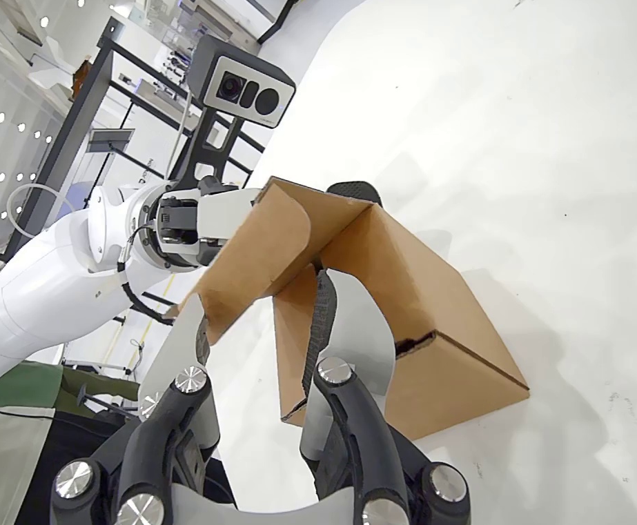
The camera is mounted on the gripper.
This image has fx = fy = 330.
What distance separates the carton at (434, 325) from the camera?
It's 0.11 m away.
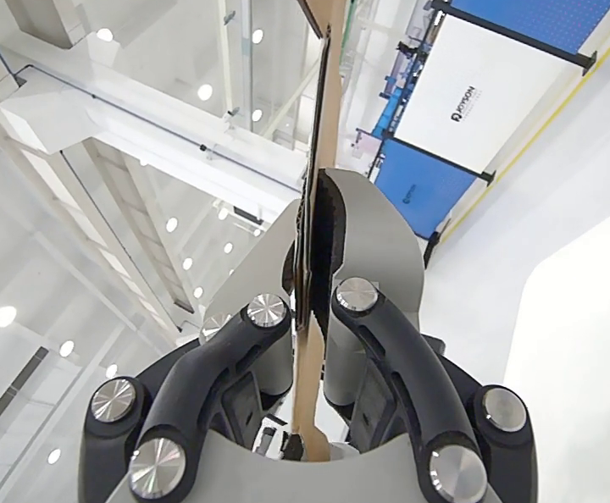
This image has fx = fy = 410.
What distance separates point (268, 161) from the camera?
It's 3.44 m away.
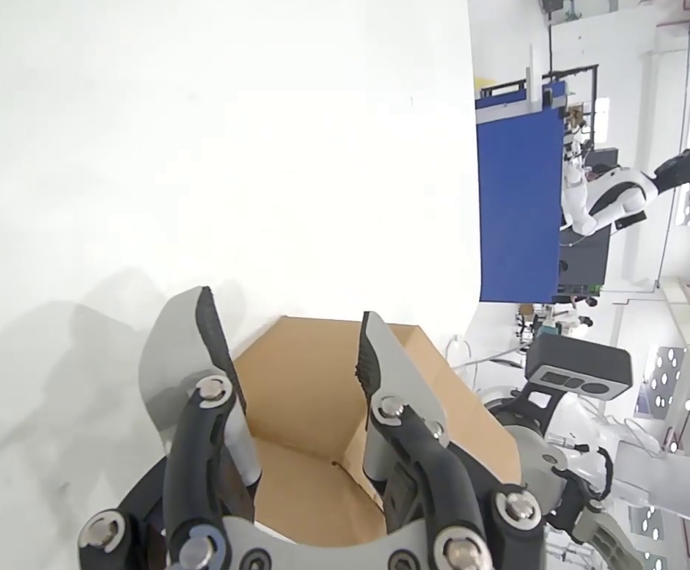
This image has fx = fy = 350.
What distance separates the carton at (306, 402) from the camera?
It's 0.14 m away.
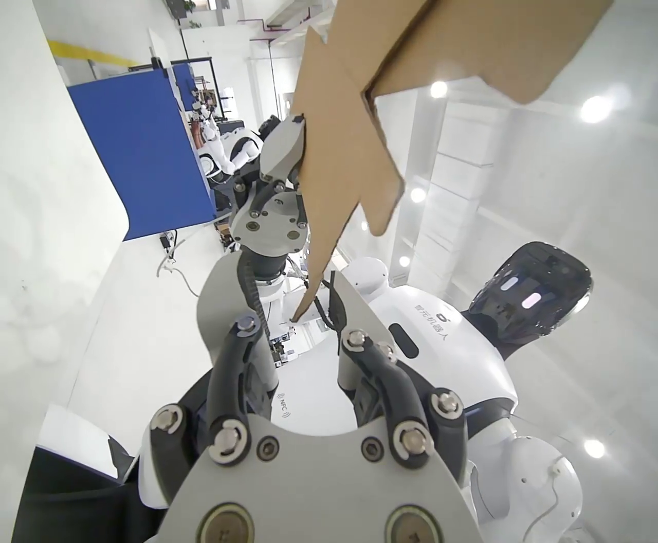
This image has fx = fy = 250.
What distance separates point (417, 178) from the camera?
It's 5.04 m away.
